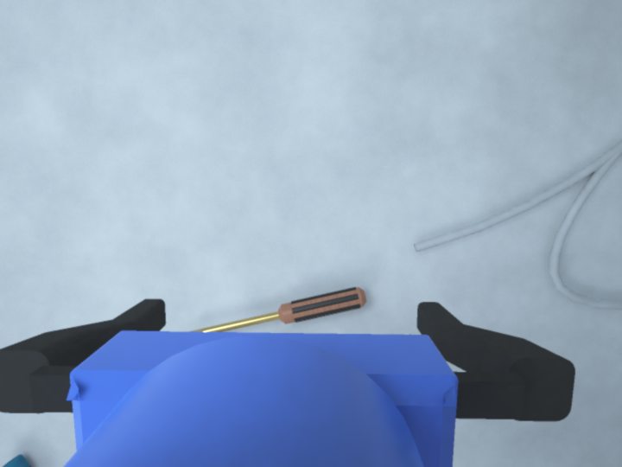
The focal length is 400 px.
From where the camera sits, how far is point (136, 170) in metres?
0.278

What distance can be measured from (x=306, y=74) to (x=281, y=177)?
0.231 ft

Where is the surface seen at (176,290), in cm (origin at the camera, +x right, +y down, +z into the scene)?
(-9.5, 4.0, 28.6)

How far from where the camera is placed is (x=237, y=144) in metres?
0.276

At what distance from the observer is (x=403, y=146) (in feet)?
0.903

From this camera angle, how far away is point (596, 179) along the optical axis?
27.1 cm

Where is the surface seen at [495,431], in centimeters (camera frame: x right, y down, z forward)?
(13.5, 14.4, 29.5)

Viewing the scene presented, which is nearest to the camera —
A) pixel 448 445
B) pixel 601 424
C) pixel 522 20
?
pixel 448 445

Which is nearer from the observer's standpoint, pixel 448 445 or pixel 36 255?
pixel 448 445

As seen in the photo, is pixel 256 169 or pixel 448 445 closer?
pixel 448 445

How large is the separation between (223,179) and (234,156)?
0.018 metres

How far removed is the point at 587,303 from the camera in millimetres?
279

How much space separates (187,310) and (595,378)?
296 millimetres

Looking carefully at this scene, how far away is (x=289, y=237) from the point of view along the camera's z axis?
0.282 metres

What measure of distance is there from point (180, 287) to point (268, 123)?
130 millimetres

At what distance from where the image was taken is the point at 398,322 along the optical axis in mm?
287

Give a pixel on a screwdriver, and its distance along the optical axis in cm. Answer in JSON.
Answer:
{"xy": [302, 310], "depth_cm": 27.2}

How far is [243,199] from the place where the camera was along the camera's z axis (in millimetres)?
280
